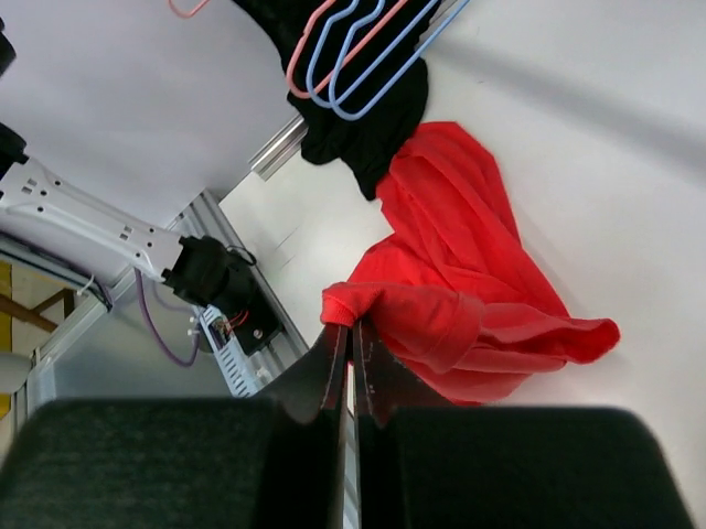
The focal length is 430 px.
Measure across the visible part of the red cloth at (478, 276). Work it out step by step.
Physical size: about 29.0 cm
Endpoints: (390, 222), (603, 354)
Size in pixels = sqrt((603 - 390)^2 + (354 - 222)^2) = 251 px
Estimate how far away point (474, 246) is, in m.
0.494
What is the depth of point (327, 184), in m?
0.709
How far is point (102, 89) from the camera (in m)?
0.677
